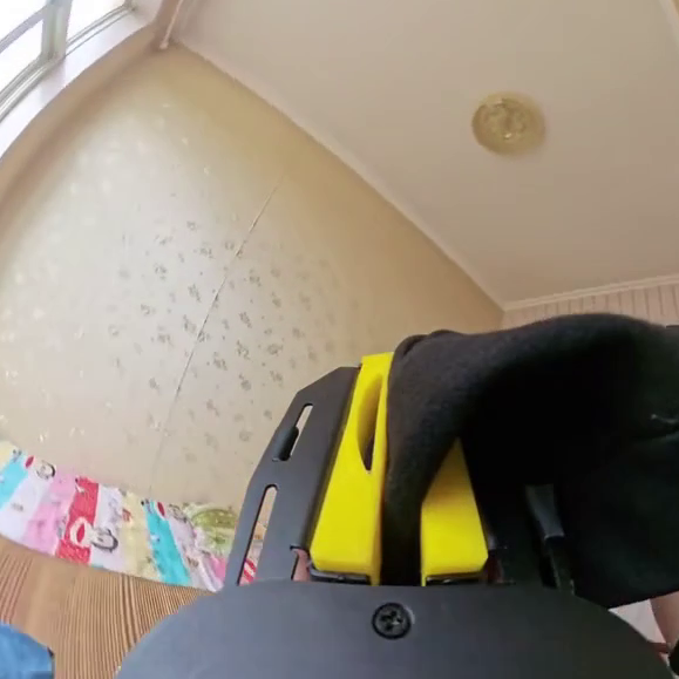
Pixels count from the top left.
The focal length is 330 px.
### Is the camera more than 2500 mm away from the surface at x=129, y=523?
No

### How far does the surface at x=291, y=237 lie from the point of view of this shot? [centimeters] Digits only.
227.6

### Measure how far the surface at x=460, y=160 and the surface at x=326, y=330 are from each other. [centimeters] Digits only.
174.2

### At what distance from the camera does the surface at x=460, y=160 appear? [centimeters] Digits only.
235.3

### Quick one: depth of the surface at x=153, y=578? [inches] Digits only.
33.0

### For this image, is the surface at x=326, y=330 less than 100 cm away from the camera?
No

